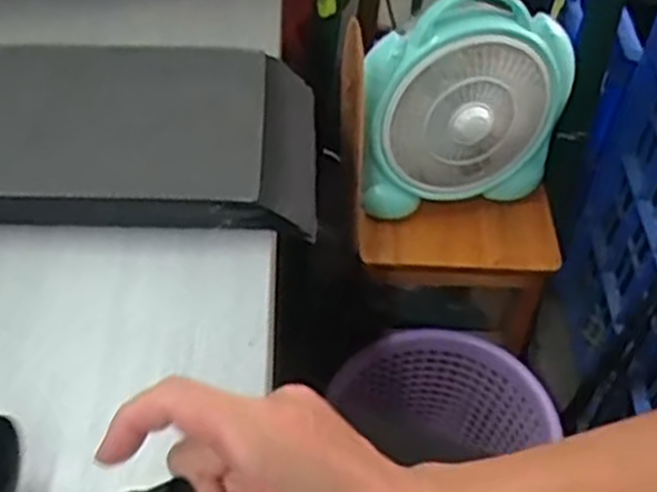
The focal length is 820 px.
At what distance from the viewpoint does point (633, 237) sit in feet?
3.45

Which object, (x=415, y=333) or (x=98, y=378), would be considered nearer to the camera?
(x=98, y=378)

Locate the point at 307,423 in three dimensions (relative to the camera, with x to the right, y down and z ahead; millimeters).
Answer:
(-8, 69, 315)

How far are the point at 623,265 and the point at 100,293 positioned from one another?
0.78 meters

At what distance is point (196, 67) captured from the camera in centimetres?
57.2

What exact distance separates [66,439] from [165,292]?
0.11m

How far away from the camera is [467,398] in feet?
3.36

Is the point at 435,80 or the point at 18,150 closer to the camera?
the point at 18,150

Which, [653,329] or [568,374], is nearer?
[653,329]

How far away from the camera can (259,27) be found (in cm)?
72.9

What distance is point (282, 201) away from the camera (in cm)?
52.0

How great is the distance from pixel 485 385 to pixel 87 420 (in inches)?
26.20

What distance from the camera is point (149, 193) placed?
19.98 inches

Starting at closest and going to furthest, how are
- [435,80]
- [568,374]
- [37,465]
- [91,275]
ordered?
[37,465]
[91,275]
[435,80]
[568,374]

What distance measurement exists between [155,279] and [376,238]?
0.45 m

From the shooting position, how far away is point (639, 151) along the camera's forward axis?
1036mm

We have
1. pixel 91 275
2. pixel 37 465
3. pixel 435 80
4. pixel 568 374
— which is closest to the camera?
pixel 37 465

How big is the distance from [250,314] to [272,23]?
351mm

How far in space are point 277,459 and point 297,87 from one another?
36.8cm

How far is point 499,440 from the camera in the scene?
1.02m

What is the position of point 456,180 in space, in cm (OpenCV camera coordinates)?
(14.6, -7.5, 95.8)

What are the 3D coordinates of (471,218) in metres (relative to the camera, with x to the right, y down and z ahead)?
(0.161, -0.031, 0.940)

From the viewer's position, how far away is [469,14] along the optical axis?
83.0 cm
